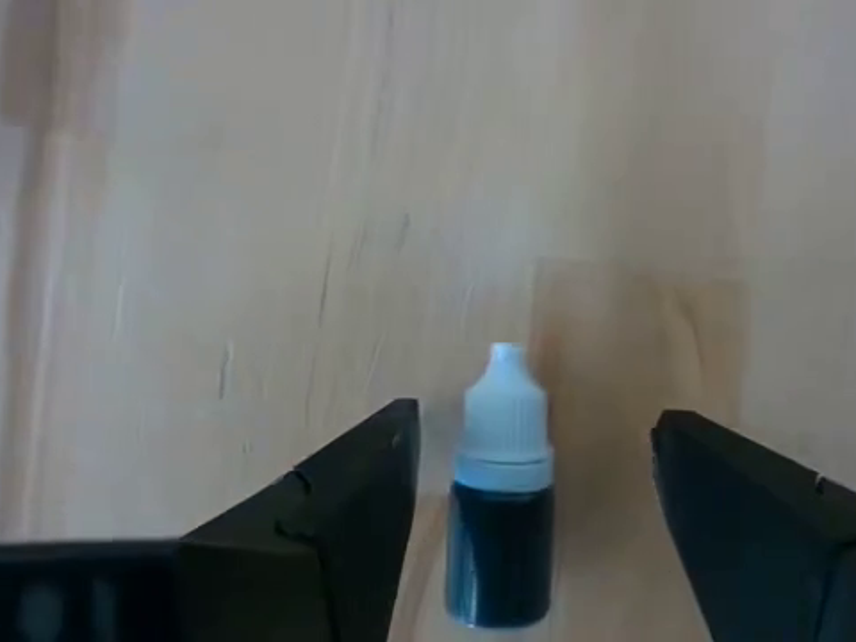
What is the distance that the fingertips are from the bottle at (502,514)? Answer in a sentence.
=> The separation between the fingertips and the bottle at (502,514) measures 1.8 cm.
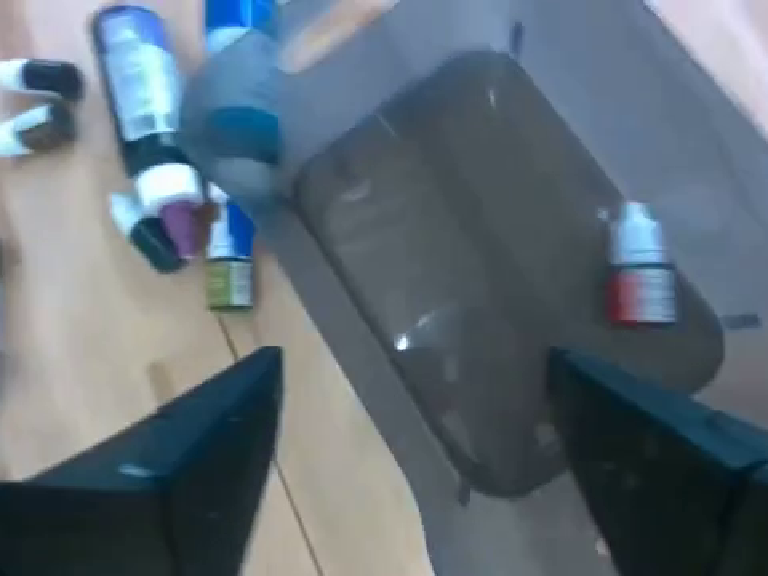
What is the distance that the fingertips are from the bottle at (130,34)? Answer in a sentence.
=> The separation between the fingertips and the bottle at (130,34) measures 22.1 cm.
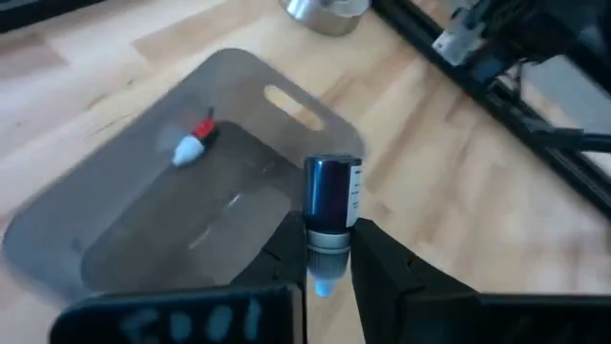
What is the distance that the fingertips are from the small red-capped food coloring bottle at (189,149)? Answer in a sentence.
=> The separation between the fingertips and the small red-capped food coloring bottle at (189,149) measures 18.1 cm.
